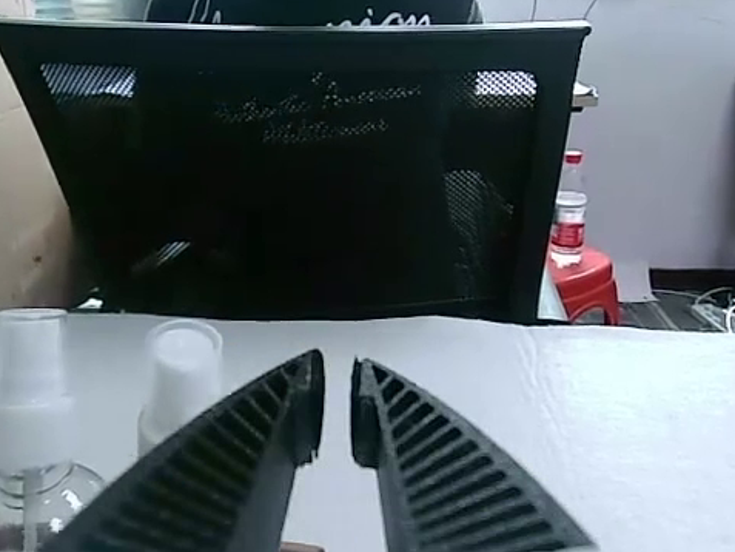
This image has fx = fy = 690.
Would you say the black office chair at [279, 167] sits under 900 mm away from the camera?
Yes.
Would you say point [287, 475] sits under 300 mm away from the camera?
Yes.
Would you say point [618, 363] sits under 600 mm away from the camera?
Yes.
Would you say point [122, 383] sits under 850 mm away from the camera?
Yes.
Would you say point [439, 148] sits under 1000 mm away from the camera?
Yes.
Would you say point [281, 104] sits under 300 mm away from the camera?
No.
